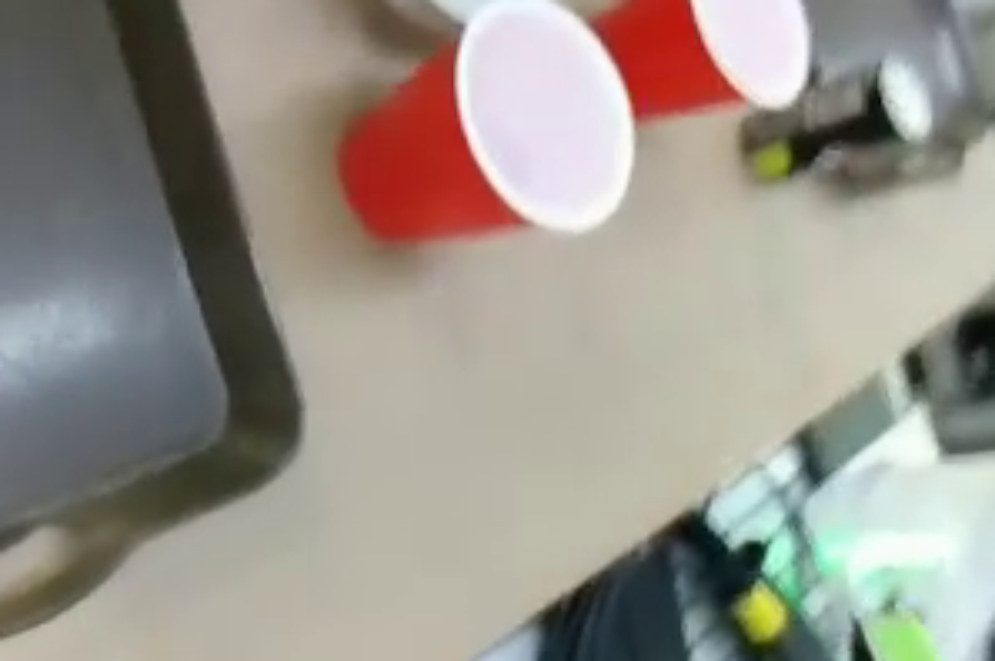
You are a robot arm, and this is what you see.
[request] i wonder if the red cup near 509,131 is wider than 0.05m
[reply] yes
[request] depth from camera for the red cup near 509,131
I need it in m.
[reply] About 0.509m from the camera.
